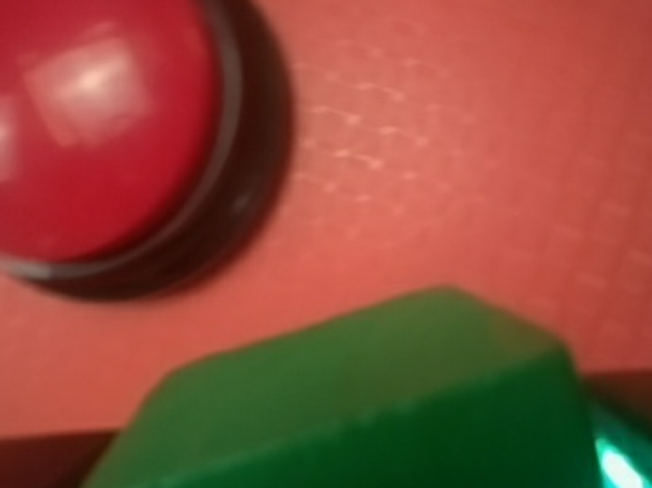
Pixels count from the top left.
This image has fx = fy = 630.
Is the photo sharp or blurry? It's quite blurry, with soft edges throughout.
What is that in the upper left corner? A red domed button with a dark rim
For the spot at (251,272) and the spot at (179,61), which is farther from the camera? As for the spot at (251,272) and the spot at (179,61), the farther away is the spot at (251,272).
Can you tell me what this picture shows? A close-up of a shiny red dome with a dark rim on a textured reddish surface, with a chunky green piece in the foreground that may be part of the gripper.
